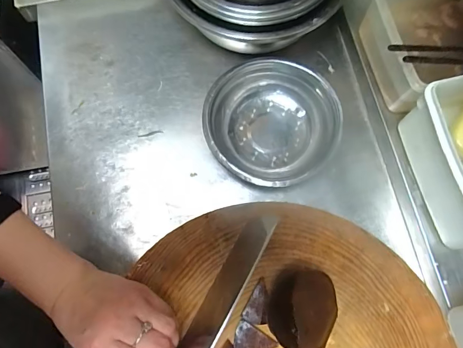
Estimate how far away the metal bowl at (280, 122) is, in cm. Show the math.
Edge pixels: (201, 122), (342, 122)
True size ≈ 19.9 cm
Size in the image = 342 - 201 = 141 px
Focal length ≈ 340 px
Distance from the camera = focal length * true size / size in the image = 340 * 19.9 / 141 = 48.0 cm
